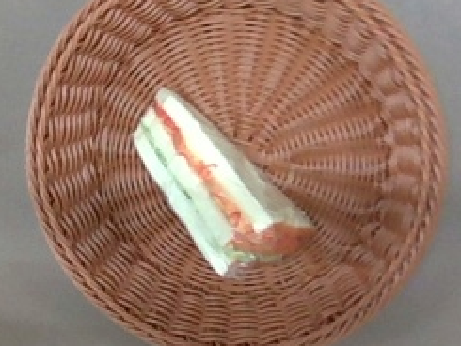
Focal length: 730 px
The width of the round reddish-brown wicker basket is eleven inches.
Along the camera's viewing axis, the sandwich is eighteen inches out.
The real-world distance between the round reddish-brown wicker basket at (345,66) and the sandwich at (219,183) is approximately five inches.
